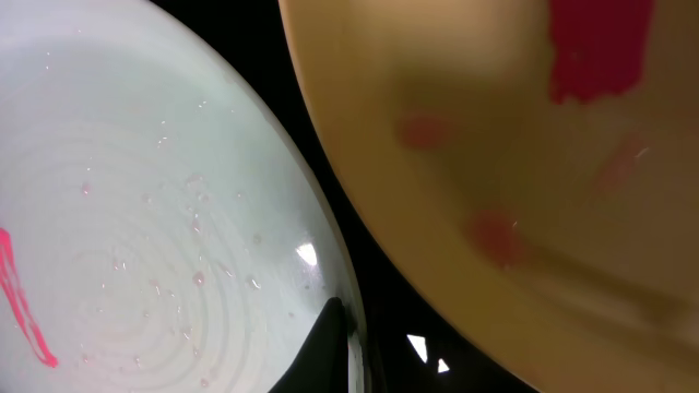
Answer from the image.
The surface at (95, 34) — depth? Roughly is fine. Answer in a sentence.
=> Looking through the camera, the surface at (95, 34) is about 10 centimetres away.
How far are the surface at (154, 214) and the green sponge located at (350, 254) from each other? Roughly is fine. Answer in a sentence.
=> I don't see any green sponge in this image.
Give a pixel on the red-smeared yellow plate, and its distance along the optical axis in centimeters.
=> (492, 164), 8 centimetres
